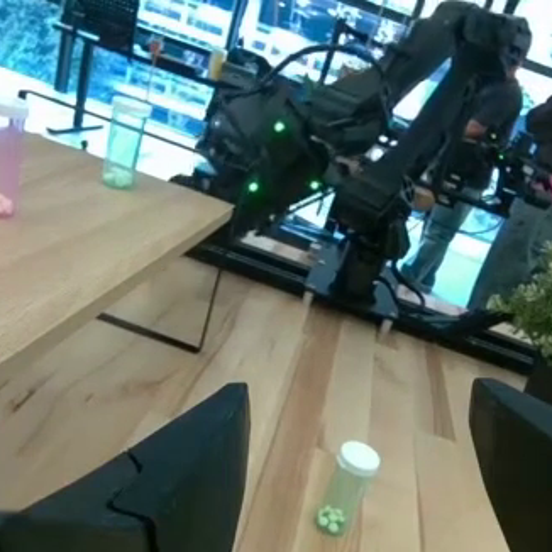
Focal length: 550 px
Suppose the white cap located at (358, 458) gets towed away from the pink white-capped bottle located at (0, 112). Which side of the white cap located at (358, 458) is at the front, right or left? right
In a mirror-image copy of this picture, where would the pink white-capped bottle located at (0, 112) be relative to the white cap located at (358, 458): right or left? right
